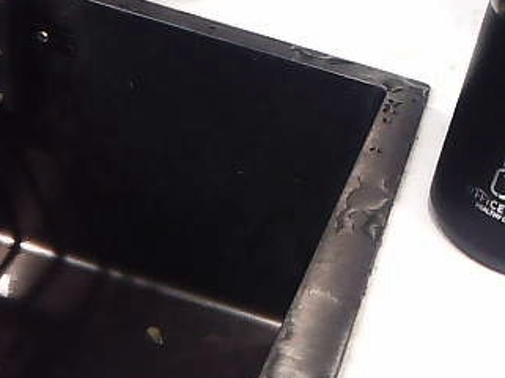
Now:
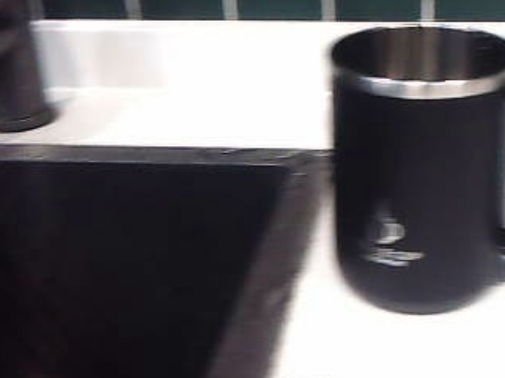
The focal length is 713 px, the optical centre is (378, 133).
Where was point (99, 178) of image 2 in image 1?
[191, 49]
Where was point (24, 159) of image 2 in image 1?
[121, 9]
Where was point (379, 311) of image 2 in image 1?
[470, 262]
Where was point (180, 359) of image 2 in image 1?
[218, 245]
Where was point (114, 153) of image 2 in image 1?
[210, 28]
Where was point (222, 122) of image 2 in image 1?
[317, 25]
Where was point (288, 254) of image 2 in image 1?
[381, 179]
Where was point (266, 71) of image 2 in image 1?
out of view
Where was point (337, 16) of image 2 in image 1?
out of view
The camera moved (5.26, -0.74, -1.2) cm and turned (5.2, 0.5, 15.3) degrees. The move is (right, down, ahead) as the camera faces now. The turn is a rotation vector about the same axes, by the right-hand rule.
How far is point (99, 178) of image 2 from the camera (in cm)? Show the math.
In image 1: (191, 49)
Lens distortion: small
Without the rotation = (191, 49) rotated by (-5.2, -0.5, -15.3) degrees = (178, 166)
Parallax in x = 178 - 99 = 79 px
Pixels from centre = 178 - 378 = -200 px
Depth = (focal length * move right - pixels from centre * move ahead) / parallax = (713 * 5.26 - (-200) * (-1.2)) / 79 = (3750.38 - 240) / 79 = 3510.38 / 79 = 44.4 cm
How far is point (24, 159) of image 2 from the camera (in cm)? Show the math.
In image 1: (121, 9)
Lens distortion: small
Without the rotation = (121, 9) rotated by (-5.2, -0.5, -15.3) degrees = (101, 146)
Parallax in x = 101 - 24 = 77 px
Pixels from centre = 101 - 378 = -277 px
Depth = (focal length * move right - pixels from centre * move ahead) / parallax = (713 * 5.26 - (-277) * (-1.2)) / 77 = (3750.38 - 332.4) / 77 = 3417.98 / 77 = 44.4 cm
